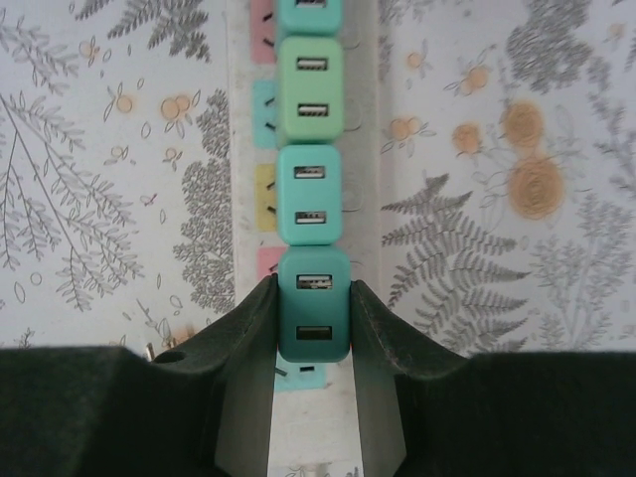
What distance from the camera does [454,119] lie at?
242mm

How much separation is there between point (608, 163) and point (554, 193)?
0.148 ft

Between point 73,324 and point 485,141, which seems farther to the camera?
point 485,141

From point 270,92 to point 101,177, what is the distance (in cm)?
10.4

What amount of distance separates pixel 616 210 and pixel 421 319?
0.509ft

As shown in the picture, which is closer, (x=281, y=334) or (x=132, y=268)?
(x=281, y=334)

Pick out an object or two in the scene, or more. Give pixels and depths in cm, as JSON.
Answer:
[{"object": "socket", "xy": [310, 195], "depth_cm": 15.0}]

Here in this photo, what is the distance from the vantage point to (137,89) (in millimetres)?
214

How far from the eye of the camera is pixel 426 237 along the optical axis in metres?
0.24

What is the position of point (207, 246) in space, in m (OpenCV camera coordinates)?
(-0.065, 0.006, 0.224)

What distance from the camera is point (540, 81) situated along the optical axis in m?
0.25

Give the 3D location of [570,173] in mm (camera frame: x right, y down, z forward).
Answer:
(166, -42, 256)

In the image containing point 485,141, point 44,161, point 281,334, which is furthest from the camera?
point 485,141

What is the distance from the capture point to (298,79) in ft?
0.49

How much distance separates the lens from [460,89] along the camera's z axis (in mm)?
242

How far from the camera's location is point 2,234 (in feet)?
0.68

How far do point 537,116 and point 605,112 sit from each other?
0.05m

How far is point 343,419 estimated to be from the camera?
0.22 metres
